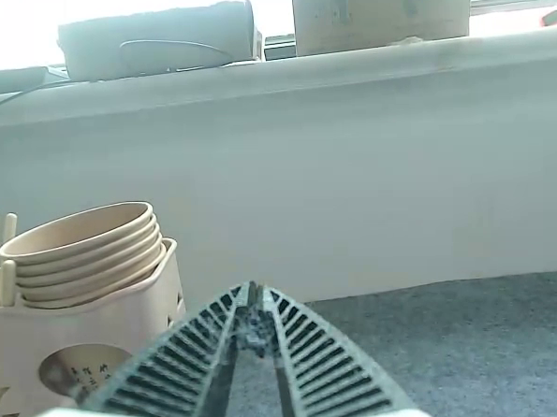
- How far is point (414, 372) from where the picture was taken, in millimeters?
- 350 mm
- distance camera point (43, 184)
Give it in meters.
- 0.457 m
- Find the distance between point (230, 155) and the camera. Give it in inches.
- 17.8 in
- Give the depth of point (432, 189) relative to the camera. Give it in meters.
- 0.466 m
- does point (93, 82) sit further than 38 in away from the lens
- no
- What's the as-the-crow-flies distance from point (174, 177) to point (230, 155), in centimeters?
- 6.5 cm
